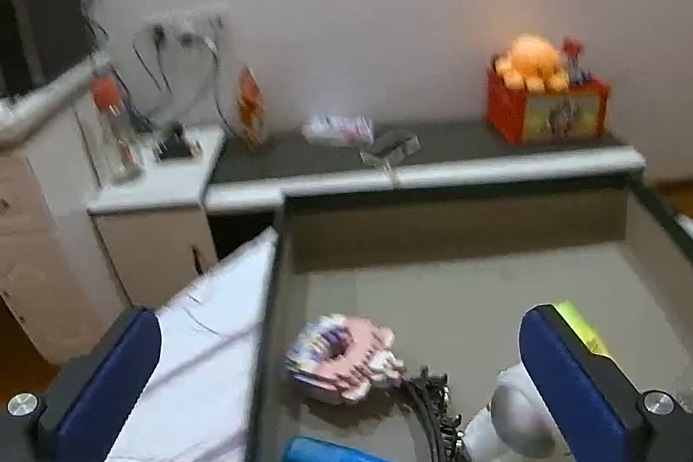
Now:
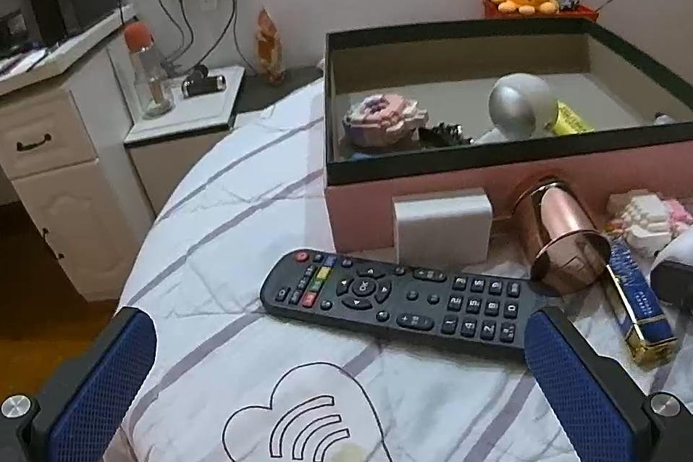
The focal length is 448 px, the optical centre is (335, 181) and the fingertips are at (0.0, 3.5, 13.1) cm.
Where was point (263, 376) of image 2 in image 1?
out of view
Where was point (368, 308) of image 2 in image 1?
out of view
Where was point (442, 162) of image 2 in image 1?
out of view
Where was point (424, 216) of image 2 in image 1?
out of view
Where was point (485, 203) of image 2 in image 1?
out of view
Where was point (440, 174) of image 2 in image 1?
out of view
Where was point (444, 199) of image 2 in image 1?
out of view
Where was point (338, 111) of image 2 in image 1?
[289, 317]
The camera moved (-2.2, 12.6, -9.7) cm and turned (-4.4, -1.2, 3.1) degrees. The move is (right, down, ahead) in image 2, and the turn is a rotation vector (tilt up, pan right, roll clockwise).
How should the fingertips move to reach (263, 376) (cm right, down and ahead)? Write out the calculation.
In image 1: out of view, so can't triangulate
Depth by eye ≈ 18.4 cm
Right of the camera ≈ -3.2 cm
Down from the camera ≈ 8.7 cm
From the fingertips = (right, down, depth) - fingertips = (-3.2, 8.7, 18.4) - (0.0, 3.5, 13.1) = (-3.2, 5.2, 5.3) cm
Between the fingers? no
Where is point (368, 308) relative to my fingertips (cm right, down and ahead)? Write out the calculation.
In image 1: out of view, so can't triangulate
Depth by eye ≈ 20.1 cm
Right of the camera ≈ 1.6 cm
Down from the camera ≈ 5.9 cm
From the fingertips = (right, down, depth) - fingertips = (1.6, 5.9, 20.1) - (0.0, 3.5, 13.1) = (1.6, 2.4, 7.0) cm
Between the fingers? no
